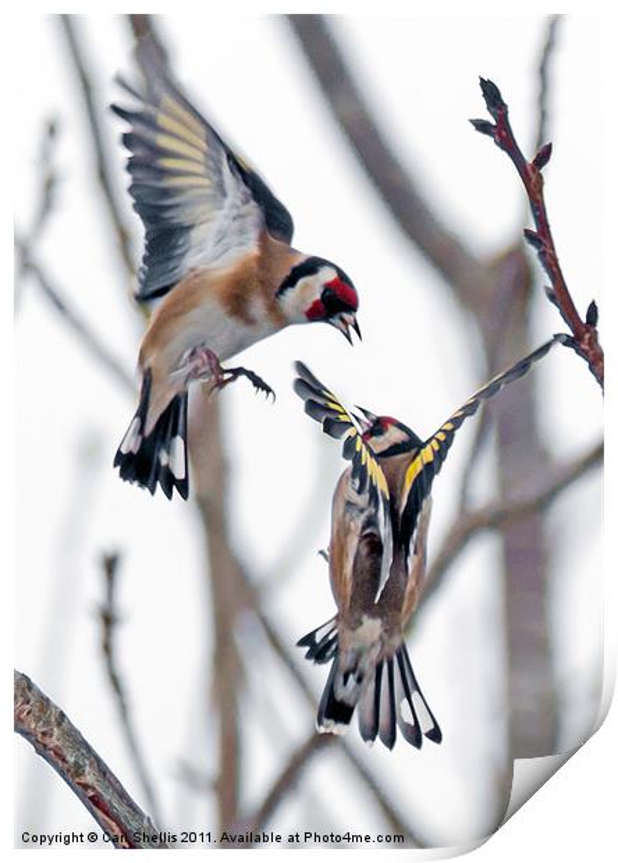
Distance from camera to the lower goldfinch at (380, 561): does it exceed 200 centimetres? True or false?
False
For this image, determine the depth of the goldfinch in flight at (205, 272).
77.6 centimetres
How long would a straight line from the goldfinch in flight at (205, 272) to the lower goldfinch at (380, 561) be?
12.4 centimetres
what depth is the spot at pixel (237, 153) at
77.1 centimetres
